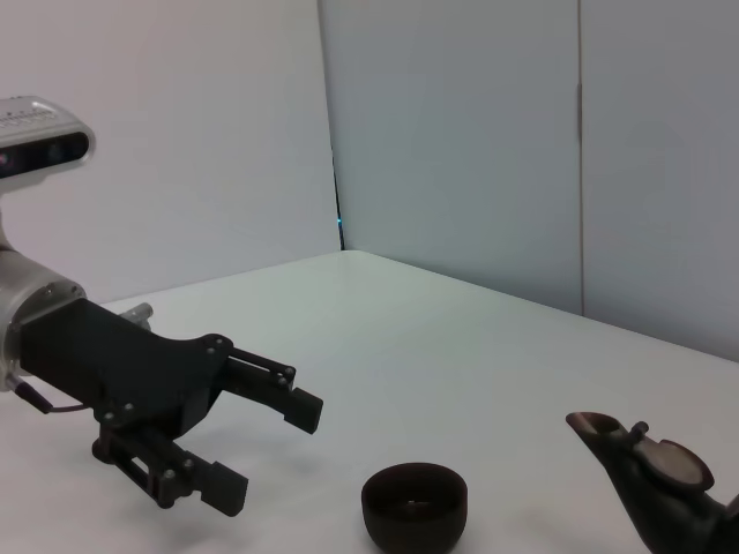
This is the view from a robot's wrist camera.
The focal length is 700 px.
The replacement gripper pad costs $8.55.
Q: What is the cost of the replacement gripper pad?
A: $8.55
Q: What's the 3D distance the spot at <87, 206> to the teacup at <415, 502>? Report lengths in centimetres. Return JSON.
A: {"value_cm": 55.9}
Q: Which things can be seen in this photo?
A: A robot arm with a black gripper and a silver camera, a small dark bowl, a dark object with a spout-like end, a white table and pale wall panels are in view.
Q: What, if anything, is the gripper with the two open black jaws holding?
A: It isn't holding anything.
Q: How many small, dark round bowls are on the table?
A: There is one small, dark round bowl.
